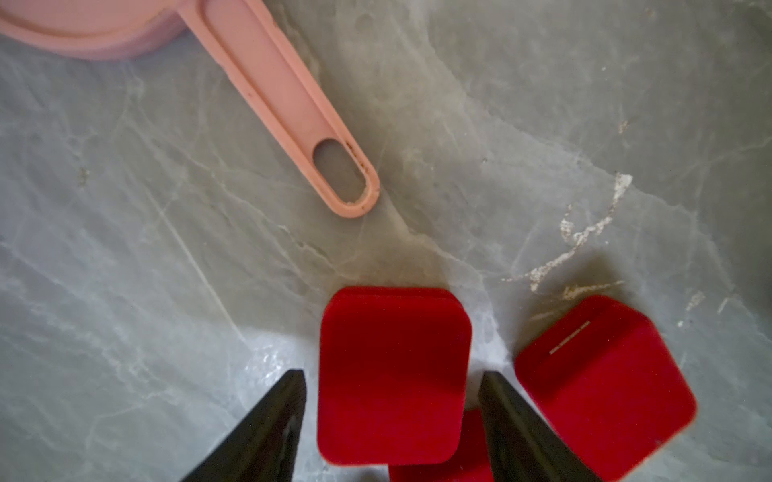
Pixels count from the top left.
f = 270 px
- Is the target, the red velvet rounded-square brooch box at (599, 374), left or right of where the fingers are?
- Right
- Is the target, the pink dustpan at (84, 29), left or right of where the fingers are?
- Left
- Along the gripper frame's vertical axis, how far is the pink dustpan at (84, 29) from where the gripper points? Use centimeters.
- Up: 10.3 cm
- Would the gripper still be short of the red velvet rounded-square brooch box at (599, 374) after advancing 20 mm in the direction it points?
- No
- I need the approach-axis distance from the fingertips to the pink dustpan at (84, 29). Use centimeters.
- Approx. 3.8 cm
